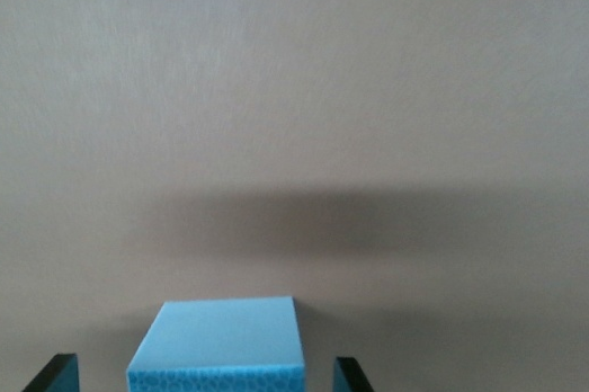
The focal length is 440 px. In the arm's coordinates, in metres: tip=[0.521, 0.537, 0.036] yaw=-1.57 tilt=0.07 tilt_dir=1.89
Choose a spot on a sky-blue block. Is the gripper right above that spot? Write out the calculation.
Sky-blue block: pixel (215, 372)
Where the gripper would land: (210, 366)
Error right in the picture ≈ 0.005 m
Error up in the picture ≈ 0.010 m
Picture right, in the arm's axes = (cos(yaw), sin(yaw)) = (cos(-1.57), sin(-1.57)) = (0.001, -1.000)
Picture up, in the arm's axes = (-sin(yaw), cos(yaw)) = (1.000, 0.001)
Move = error right * picture right + error up * picture up = 0.005 * (0.001, -1.000) + 0.010 * (1.000, 0.001) = (0.010, -0.005) m
Goal = tip + move = (0.521, 0.537) + (0.010, -0.005) = (0.531, 0.532) m
Distance to move = sqrt(0.010^2 + (-0.005)^2) = 0.011 m
Lined up (within 0.02 m)? 0.011 < 0.02, so yes
